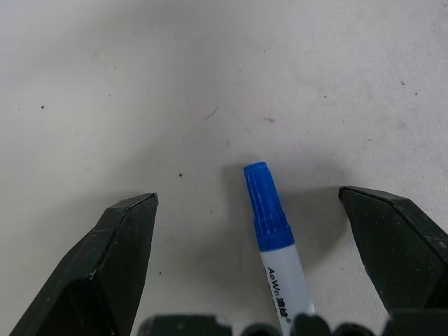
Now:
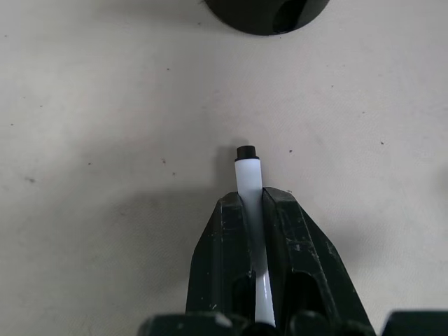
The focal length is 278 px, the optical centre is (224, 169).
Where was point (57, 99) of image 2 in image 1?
[279, 29]
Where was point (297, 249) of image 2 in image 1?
on the gripper
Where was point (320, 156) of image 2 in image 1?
out of view
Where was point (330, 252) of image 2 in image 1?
on the gripper
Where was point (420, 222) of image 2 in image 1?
out of view
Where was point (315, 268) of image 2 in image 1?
on the gripper
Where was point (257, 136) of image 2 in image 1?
out of view
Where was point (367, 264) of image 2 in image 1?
out of view
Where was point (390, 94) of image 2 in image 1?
out of view
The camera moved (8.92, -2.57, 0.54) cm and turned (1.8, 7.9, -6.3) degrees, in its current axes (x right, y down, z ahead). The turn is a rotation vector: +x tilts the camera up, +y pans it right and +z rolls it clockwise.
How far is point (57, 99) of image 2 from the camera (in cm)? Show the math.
Same point in image 1: (279, 29)
Lens distortion: small
With the camera's turn undone = (279, 29) rotated by (-1.8, -7.9, 6.3) degrees = (253, 47)
Parallax in x = 253 - 57 = 196 px
Pixels from centre = 253 - 224 = 29 px
Depth = (focal length · move right - pixels from centre · move ahead) / parallax = (278 · 8.92 - 29 · 0.54) / 196 = (2479.76 - 15.66) / 196 = 2464.1 / 196 = 12.6 cm
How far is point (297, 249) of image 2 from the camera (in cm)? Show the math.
Same point in image 1: it moves with the camera, so can't triangulate
Depth by eye ≈ 6.5 cm
